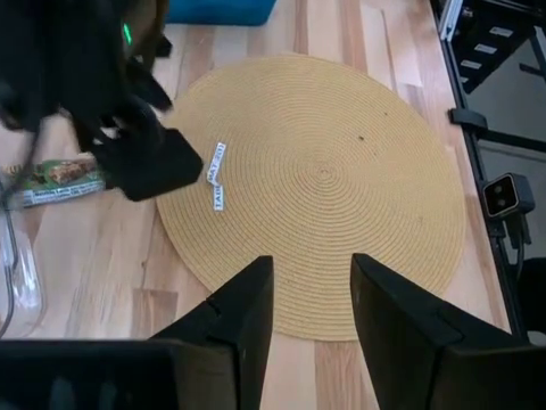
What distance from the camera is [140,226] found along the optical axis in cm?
36.2

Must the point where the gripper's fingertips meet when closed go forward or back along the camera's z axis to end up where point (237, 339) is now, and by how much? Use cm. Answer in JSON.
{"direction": "back", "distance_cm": 4.9}

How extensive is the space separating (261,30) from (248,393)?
0.529m

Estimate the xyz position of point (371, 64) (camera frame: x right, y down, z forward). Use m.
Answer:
(0.145, -0.207, 0.541)

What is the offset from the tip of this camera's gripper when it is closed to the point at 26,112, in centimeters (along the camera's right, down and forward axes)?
(-15.6, -7.4, 10.8)

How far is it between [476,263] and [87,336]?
0.419 metres

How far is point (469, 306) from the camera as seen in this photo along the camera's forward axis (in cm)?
40.5

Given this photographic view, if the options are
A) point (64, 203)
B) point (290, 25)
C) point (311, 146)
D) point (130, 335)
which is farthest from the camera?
point (290, 25)

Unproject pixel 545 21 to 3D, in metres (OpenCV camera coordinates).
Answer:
(0.520, -0.350, 0.687)

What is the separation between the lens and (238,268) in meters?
0.364

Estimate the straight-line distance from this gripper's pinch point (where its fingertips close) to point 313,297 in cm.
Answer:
26.9

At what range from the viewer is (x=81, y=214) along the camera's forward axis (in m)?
0.354

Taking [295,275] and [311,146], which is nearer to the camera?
[295,275]

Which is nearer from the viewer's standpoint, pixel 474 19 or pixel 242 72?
pixel 242 72

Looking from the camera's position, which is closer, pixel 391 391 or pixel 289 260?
pixel 391 391

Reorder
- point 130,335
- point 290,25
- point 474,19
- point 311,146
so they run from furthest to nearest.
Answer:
1. point 474,19
2. point 290,25
3. point 311,146
4. point 130,335

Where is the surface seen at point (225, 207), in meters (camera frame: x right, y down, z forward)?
(-0.049, 0.003, 0.388)

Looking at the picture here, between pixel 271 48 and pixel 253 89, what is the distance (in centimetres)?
8.4

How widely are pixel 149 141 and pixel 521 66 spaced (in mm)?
2591

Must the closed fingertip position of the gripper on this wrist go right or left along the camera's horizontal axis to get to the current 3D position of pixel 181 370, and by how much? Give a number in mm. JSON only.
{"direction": "left", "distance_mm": 22}

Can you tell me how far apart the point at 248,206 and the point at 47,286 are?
197mm

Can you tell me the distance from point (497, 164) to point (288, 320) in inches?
70.84

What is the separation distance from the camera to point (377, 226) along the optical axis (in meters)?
0.421

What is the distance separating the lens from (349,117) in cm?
48.2

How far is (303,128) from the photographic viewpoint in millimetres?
457

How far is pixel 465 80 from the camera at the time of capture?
0.809 m

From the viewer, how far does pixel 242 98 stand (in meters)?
0.456
